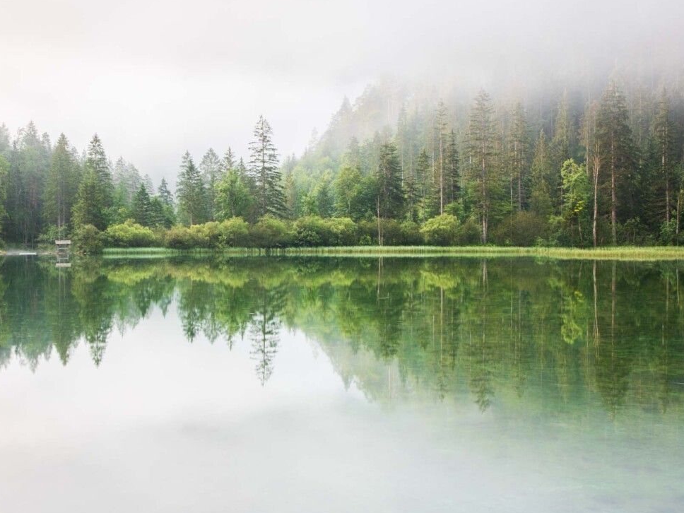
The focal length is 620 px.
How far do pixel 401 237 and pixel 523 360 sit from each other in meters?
64.6

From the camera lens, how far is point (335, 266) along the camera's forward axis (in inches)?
1666

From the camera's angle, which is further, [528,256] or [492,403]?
[528,256]

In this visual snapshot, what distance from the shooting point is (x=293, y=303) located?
67.8 ft

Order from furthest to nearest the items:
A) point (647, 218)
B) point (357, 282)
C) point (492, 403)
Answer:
1. point (647, 218)
2. point (357, 282)
3. point (492, 403)

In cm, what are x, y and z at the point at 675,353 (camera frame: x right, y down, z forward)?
(636, 185, 1161)

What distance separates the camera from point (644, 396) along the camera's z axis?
866cm

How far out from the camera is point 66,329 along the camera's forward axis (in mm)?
15841

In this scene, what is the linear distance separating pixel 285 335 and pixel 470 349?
4.53m

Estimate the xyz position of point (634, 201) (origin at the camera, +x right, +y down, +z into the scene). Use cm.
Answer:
(3390, -644, 7082)

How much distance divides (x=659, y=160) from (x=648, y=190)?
291 inches

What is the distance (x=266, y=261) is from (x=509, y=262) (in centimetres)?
1993

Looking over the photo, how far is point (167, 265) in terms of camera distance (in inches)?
1843

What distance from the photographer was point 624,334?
45.2ft

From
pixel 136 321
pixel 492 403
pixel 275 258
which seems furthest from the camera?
pixel 275 258

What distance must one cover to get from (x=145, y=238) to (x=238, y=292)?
5382 cm

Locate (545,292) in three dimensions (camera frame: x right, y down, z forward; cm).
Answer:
(759, 133, 2293)

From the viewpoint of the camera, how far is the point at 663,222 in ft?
215

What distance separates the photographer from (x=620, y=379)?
31.6 feet

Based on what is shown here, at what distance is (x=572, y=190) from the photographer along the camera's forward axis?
71.1 metres

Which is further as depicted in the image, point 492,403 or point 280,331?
point 280,331

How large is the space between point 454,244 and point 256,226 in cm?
2298

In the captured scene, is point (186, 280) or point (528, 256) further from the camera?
point (528, 256)
